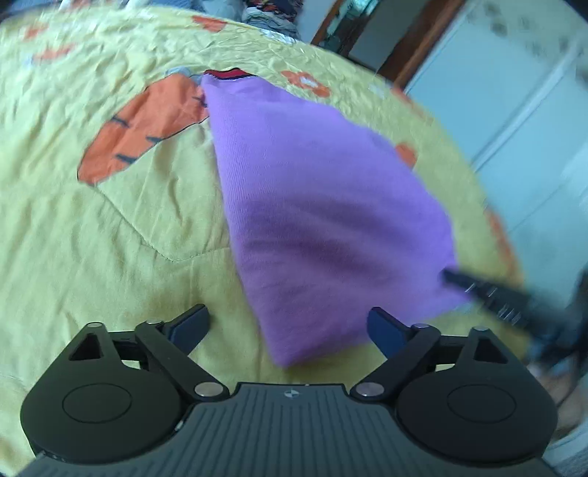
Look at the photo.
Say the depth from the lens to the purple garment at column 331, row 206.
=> 8.2 in
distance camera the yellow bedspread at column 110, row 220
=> 6.0 in
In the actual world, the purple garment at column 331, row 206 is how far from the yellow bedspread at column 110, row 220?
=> 6.3 in
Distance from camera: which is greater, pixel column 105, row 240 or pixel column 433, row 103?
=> Pixel column 433, row 103
